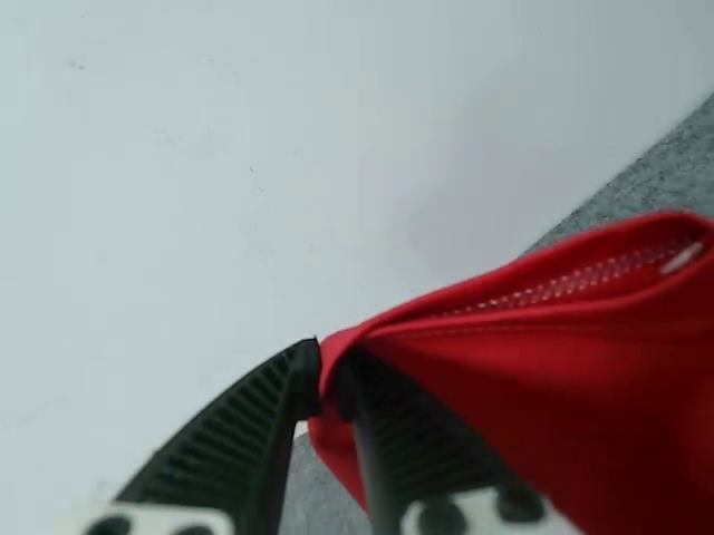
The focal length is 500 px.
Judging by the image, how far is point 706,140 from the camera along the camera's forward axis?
351 mm

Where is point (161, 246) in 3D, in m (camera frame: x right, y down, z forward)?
(-0.127, -0.014, 0.331)

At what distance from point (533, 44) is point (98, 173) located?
0.285 m

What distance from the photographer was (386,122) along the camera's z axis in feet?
1.081

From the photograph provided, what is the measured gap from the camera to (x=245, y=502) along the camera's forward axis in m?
0.081

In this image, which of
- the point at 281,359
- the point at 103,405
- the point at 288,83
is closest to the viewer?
the point at 281,359

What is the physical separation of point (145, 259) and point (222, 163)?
0.083 meters

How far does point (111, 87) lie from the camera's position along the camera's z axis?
281 millimetres

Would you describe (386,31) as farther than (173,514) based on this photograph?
Yes

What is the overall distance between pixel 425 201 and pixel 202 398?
9.12 inches

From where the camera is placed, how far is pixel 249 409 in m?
0.103

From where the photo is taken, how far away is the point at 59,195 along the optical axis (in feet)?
0.989

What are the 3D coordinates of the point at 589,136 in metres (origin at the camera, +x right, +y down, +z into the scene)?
(0.173, -0.098, 0.374)

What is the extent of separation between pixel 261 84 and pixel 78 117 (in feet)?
0.341

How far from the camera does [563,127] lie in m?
0.365

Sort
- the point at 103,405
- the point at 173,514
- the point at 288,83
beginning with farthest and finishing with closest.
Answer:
the point at 103,405 → the point at 288,83 → the point at 173,514

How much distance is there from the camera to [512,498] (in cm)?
7.6

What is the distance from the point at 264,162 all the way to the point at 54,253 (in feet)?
0.473

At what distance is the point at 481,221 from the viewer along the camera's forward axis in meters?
0.384

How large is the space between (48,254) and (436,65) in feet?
0.893

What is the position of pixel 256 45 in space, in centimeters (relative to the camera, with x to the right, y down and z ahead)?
(-5.7, -12.8, 28.9)

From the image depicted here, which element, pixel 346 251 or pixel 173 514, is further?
pixel 346 251

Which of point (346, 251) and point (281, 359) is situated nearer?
point (281, 359)
